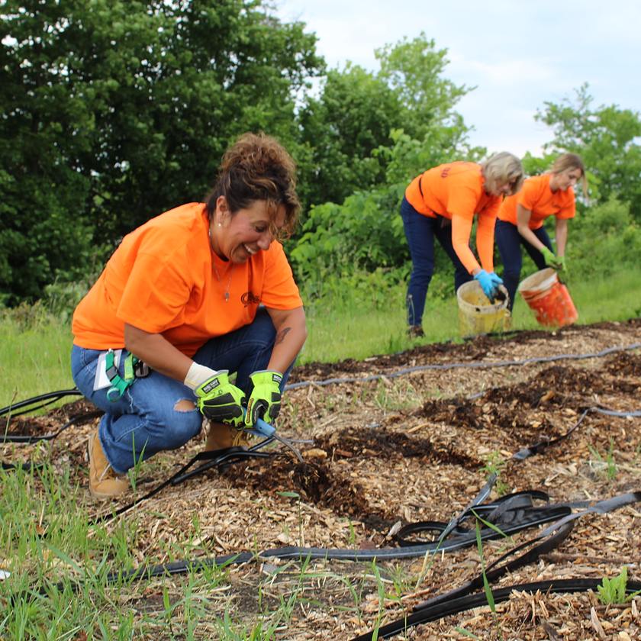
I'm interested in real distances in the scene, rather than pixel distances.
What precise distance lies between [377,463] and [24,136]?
41.2 ft

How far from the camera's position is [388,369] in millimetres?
4512

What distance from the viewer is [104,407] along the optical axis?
2734mm

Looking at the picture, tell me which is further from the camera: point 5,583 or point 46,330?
point 46,330

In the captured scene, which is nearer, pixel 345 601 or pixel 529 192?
pixel 345 601

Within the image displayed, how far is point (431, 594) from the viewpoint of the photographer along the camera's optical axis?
1.82 meters

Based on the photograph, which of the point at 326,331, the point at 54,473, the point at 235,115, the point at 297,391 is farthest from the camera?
the point at 235,115

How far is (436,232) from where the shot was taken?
5789 millimetres

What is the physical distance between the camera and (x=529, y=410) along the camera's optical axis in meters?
3.67

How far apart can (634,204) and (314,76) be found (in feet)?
33.2

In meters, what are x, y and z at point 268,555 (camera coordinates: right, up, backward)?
(-0.15, -0.69, -2.10)

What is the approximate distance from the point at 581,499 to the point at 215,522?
1.31m

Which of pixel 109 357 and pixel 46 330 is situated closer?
pixel 109 357

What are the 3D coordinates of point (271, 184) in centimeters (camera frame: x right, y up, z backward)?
(-16, 45, -239)

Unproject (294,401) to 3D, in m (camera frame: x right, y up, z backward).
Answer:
(-0.14, -0.43, -3.81)

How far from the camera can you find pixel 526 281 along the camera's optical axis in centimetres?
659

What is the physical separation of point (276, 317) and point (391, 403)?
1.20 meters

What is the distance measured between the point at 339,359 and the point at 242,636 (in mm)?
3421

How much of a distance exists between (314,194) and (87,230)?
9.19m

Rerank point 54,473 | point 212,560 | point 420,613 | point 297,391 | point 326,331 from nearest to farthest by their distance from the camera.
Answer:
point 420,613 < point 212,560 < point 54,473 < point 297,391 < point 326,331

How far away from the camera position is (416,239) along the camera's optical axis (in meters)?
5.65

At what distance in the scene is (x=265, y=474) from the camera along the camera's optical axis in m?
2.63

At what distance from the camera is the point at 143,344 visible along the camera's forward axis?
2.46 m
